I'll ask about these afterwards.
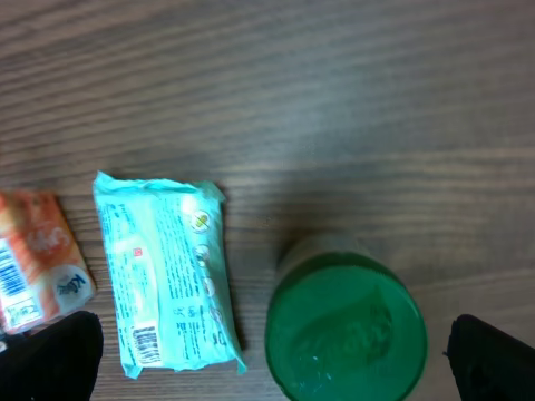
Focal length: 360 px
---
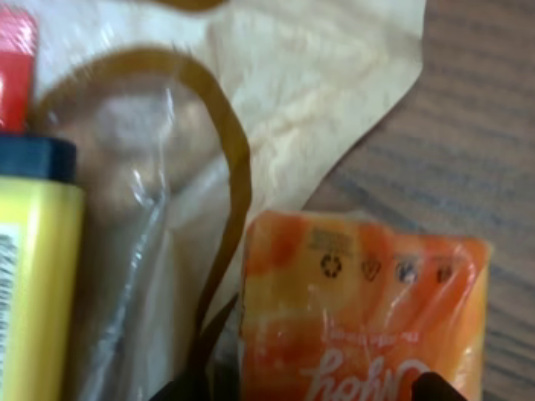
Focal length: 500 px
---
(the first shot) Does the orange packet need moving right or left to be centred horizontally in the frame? right
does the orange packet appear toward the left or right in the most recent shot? right
